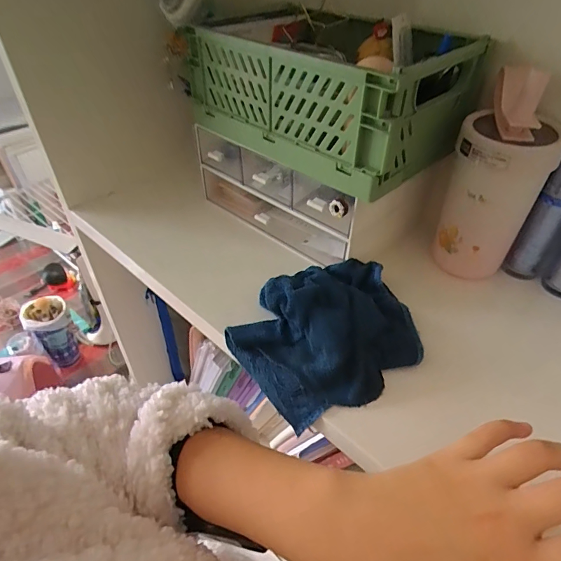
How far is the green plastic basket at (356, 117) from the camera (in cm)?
41.1
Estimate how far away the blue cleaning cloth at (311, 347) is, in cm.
35.8
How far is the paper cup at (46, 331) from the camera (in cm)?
89.9
